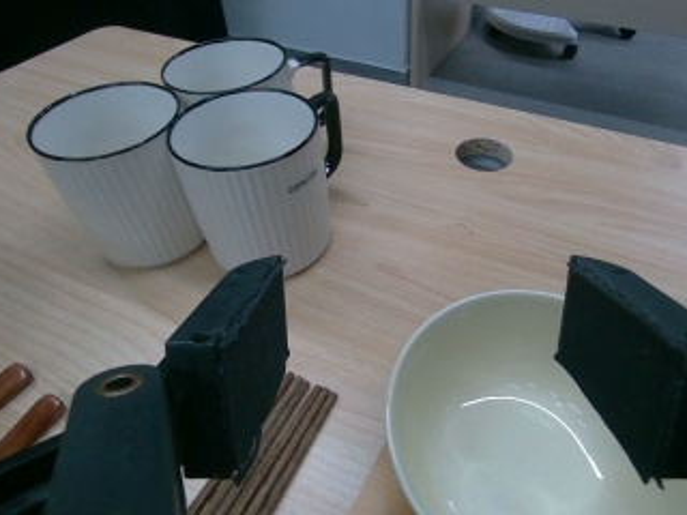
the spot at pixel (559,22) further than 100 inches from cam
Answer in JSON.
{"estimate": false}
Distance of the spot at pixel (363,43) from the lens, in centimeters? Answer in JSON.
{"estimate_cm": 160.2}
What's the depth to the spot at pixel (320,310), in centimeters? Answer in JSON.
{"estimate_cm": 29.9}
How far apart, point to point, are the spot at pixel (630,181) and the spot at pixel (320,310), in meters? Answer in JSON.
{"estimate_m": 0.272}
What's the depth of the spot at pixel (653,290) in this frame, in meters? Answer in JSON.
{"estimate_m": 0.078}
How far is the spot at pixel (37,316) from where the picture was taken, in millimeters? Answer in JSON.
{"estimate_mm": 315}
